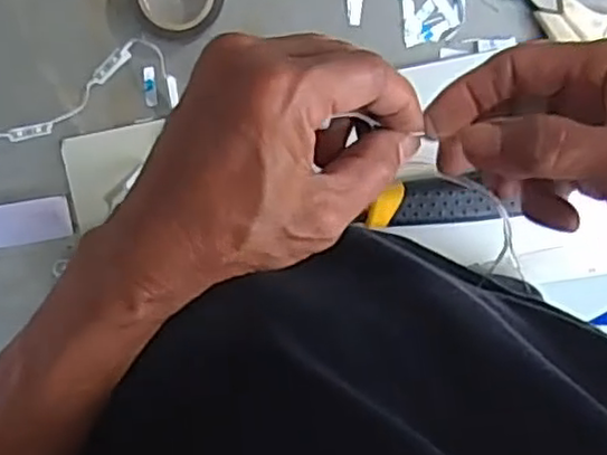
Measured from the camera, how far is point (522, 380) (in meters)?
0.293

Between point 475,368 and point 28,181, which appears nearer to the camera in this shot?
point 475,368

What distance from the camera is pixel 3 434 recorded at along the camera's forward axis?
27.1 cm

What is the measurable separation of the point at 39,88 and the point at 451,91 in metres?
0.276

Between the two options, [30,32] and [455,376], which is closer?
[455,376]

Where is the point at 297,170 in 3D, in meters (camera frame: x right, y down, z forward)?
(-0.002, -0.020, 0.265)

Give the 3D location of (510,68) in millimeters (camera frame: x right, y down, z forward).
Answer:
(85, -66, 315)

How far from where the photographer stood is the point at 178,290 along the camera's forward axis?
27.2 centimetres

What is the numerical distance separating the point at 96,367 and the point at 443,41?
32.5cm

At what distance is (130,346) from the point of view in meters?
0.280

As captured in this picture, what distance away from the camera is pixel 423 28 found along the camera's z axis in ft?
1.607

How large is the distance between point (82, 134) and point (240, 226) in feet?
0.853

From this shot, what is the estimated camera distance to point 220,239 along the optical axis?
26.2 cm

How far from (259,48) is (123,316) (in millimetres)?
109

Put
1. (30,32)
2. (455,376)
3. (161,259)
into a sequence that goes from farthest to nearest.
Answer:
(30,32), (455,376), (161,259)

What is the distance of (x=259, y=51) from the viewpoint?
25.9cm

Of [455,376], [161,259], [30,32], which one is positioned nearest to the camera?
[161,259]

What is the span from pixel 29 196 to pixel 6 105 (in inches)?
2.41

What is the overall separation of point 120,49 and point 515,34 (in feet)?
0.847

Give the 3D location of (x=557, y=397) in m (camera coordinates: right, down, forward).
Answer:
(0.093, 0.063, 0.286)

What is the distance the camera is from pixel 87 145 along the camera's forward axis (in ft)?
1.574

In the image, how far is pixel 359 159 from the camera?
0.290 m

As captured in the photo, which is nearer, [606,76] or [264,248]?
[264,248]
